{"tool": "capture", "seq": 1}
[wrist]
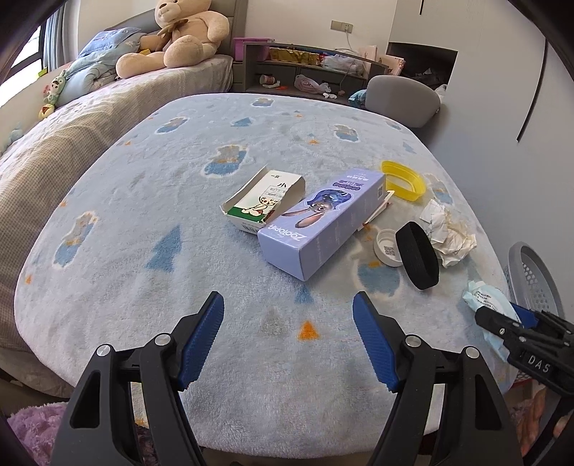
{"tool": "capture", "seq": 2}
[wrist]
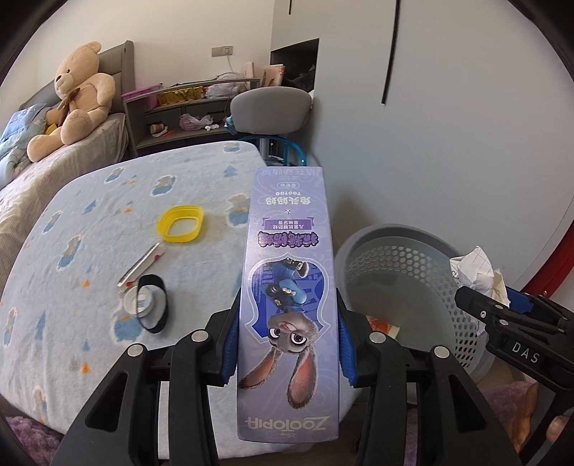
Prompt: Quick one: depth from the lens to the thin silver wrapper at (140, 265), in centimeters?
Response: 23.9

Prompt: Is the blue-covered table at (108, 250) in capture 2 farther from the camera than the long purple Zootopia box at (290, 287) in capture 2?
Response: Yes

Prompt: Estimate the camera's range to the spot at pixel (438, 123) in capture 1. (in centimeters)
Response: 72.7

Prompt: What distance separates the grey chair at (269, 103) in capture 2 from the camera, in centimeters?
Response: 76.5

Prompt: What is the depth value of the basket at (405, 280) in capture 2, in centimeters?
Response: 36.5

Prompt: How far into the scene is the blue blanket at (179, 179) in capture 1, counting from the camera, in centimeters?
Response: 24.2

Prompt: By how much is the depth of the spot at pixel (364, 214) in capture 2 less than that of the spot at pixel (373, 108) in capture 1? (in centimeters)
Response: 10.7

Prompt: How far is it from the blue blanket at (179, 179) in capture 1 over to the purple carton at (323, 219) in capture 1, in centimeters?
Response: 18.9

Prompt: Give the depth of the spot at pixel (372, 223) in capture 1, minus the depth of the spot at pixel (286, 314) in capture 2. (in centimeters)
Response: 13.7

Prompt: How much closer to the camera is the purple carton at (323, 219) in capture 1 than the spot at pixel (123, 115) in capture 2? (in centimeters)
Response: 86.8

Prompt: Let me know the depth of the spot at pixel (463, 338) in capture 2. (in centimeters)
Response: 24.1

